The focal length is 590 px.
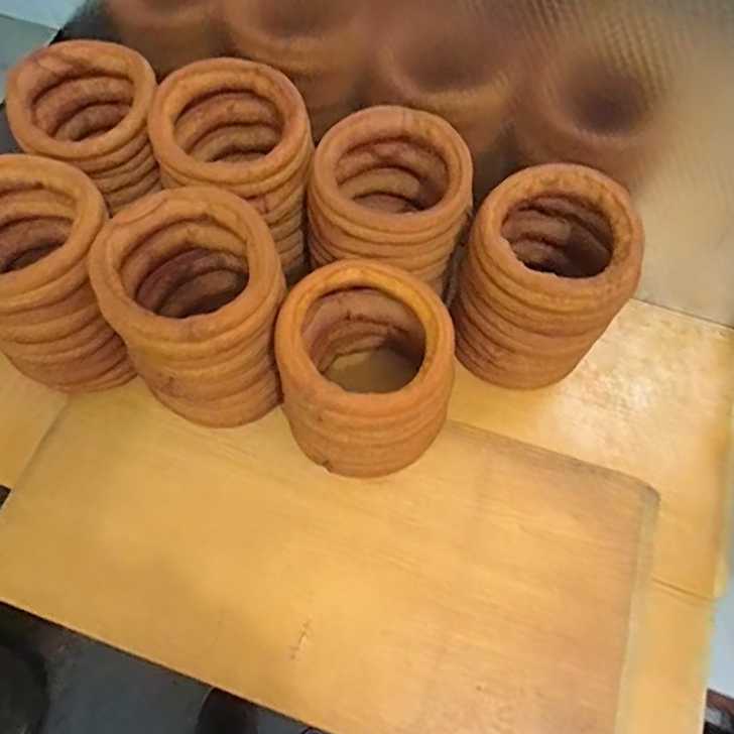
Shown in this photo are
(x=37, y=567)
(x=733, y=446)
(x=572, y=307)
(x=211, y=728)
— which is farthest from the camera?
(x=211, y=728)

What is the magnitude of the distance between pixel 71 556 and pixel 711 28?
115.4cm

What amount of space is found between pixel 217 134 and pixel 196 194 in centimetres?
21.1

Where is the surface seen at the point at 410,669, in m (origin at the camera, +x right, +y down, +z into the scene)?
(0.052, 0.361, 0.700)

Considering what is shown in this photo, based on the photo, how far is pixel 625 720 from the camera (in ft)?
2.239

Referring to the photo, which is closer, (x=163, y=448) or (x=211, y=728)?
(x=163, y=448)

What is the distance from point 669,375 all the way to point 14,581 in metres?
0.939

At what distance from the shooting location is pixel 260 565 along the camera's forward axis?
29.45 inches

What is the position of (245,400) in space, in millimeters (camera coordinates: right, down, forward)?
(-158, 44, 764)

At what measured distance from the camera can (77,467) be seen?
80.2cm

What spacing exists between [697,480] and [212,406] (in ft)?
2.163

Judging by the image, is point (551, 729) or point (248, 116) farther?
point (248, 116)

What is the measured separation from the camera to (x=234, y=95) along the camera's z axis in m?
0.812

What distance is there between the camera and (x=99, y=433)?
0.820 metres

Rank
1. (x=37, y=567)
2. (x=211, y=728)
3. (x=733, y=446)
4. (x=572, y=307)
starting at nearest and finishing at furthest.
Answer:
(x=572, y=307), (x=37, y=567), (x=733, y=446), (x=211, y=728)

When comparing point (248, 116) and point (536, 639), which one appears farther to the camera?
point (248, 116)

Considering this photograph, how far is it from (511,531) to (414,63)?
2.271 ft

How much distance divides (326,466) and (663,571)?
0.447 metres

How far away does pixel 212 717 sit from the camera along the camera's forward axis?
1.331 meters

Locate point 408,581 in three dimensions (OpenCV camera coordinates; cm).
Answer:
(5.3, 27.1, 74.2)

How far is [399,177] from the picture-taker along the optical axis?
0.839 meters

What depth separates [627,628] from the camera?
0.717 m

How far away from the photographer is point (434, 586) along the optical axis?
739mm
